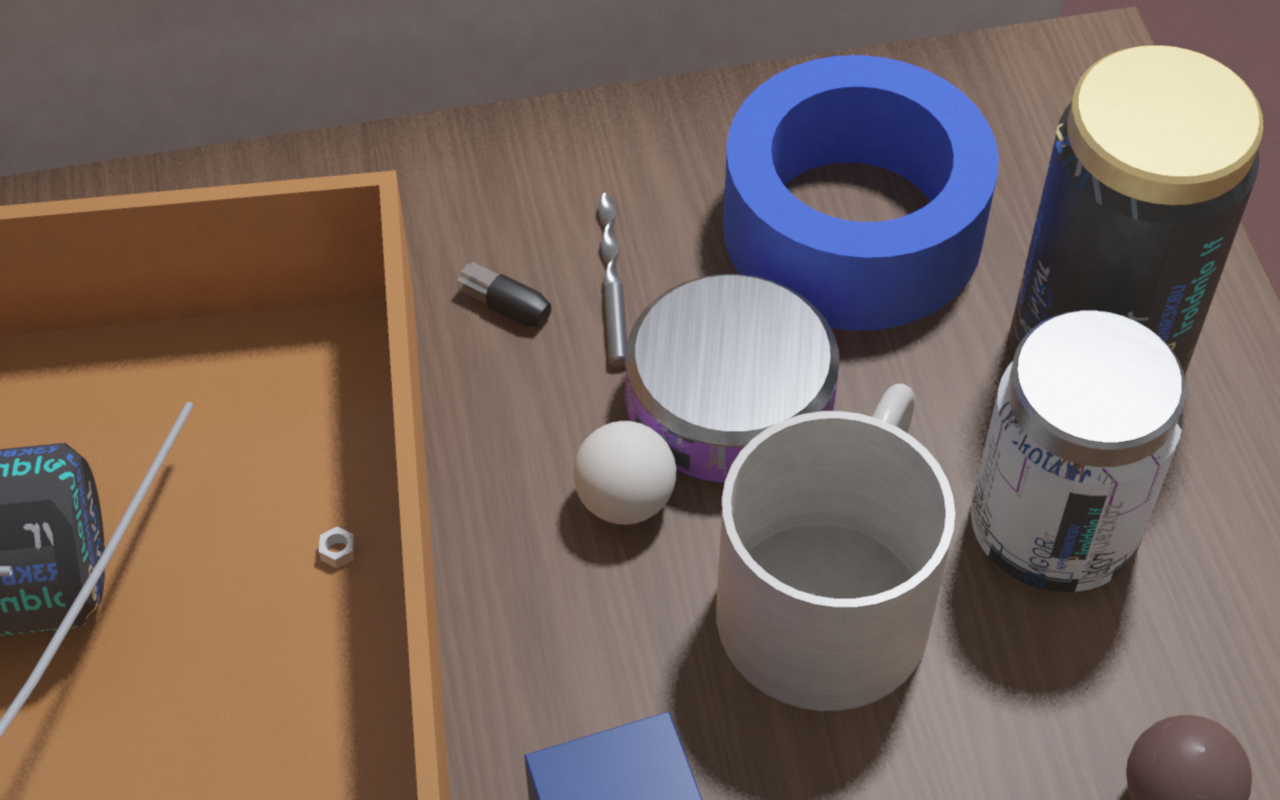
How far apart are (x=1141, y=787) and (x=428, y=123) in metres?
0.434

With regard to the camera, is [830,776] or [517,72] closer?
[830,776]

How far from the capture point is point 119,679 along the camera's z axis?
2.532 feet

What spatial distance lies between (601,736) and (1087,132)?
0.274 metres

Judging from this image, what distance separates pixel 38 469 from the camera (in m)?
0.745

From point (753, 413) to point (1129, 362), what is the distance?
0.147m

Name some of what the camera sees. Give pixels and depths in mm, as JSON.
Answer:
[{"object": "ball", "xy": [624, 472], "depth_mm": 785}]

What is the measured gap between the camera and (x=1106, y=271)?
76.9 centimetres

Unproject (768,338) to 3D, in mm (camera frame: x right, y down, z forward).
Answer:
(51, -24, 824)

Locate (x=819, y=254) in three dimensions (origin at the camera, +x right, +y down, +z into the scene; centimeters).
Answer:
(7.2, -5.9, 83.5)

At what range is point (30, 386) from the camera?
85.0 centimetres

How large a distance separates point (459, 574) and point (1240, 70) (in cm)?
168.6

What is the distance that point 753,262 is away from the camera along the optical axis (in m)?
0.869

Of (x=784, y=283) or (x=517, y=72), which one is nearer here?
(x=784, y=283)

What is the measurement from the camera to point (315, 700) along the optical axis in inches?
30.18

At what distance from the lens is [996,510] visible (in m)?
0.775

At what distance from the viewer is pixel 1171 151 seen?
734 mm
